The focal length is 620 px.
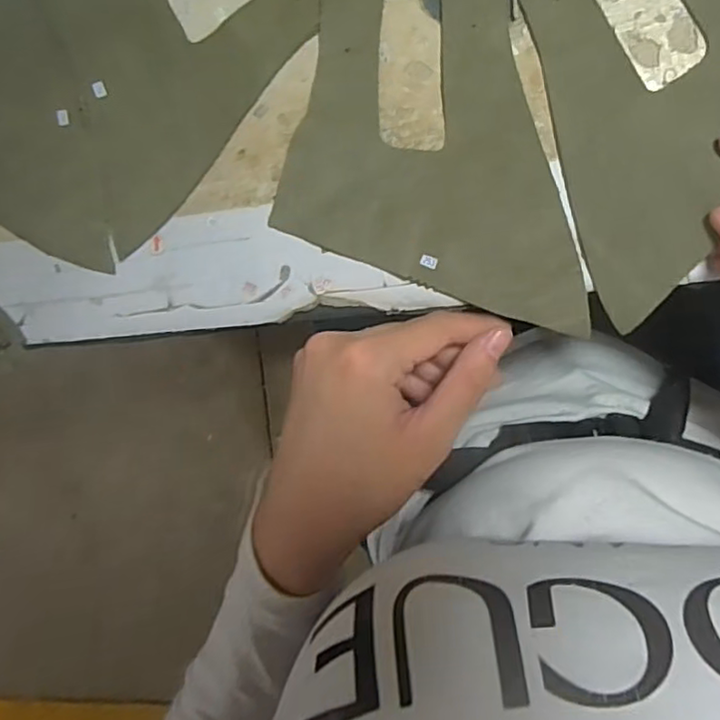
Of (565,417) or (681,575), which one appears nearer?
(681,575)

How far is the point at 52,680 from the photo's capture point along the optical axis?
5.117 feet

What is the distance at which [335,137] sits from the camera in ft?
0.93

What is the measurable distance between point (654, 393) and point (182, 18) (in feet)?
1.06

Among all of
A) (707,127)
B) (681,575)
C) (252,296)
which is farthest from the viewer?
(252,296)

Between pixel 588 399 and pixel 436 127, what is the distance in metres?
0.18

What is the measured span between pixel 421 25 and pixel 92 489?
1.40 m

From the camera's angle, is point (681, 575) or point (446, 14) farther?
point (446, 14)

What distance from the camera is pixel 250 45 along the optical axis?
282mm

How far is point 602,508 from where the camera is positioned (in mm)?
283

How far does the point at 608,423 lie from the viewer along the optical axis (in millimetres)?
342

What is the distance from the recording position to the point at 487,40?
9.99 inches

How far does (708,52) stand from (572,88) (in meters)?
0.06

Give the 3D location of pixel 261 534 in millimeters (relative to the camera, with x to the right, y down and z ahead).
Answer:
(-37, 66, 279)

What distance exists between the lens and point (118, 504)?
1475mm

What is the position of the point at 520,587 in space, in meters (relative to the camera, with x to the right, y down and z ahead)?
(0.052, 0.068, 0.212)

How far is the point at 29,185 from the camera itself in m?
0.33

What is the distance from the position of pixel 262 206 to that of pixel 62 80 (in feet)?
0.40

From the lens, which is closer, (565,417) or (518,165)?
(518,165)

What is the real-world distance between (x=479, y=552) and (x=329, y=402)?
7.5 cm

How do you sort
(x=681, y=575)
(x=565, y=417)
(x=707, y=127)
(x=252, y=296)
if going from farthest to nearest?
1. (x=565, y=417)
2. (x=252, y=296)
3. (x=707, y=127)
4. (x=681, y=575)

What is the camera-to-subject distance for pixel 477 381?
10.28 inches

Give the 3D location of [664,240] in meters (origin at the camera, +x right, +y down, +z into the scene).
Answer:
(0.131, -0.051, 0.248)
